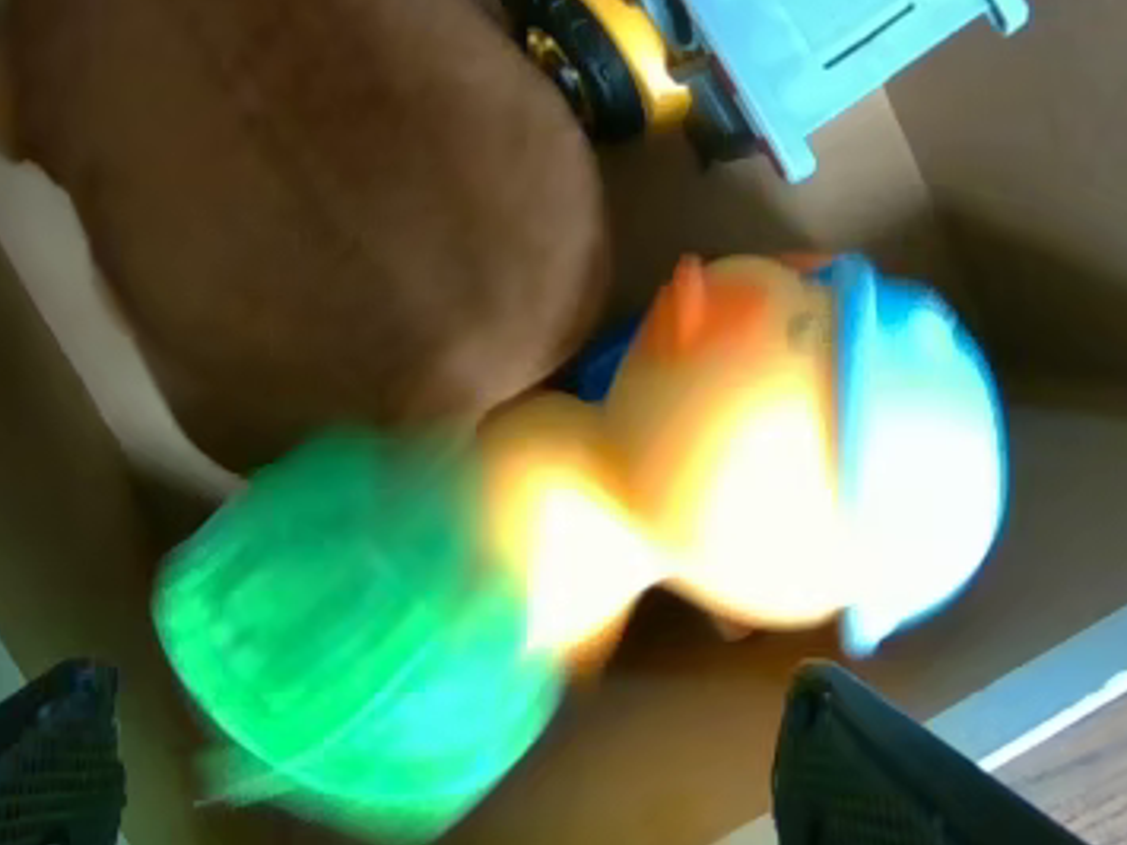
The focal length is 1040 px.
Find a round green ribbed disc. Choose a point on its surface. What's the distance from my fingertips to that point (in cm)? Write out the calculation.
Where the fingertips would meet: at (422, 717), depth ≈ 9.5 cm
Round green ribbed disc: at (373, 687), depth ≈ 12.9 cm
Forward = object depth - fingertip depth = 12.9 - 9.5 = 3.4 cm
Right of the fingertips ≈ -0.7 cm
Down from the fingertips ≈ 0.8 cm
Total distance = sqrt(forward^2 + right^2 + down^2) = sqrt(3.4^2 + (-0.7)^2 + 0.8^2) = 3.6 cm
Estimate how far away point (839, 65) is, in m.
0.155
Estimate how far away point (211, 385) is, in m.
0.138
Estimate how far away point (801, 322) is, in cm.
15.1
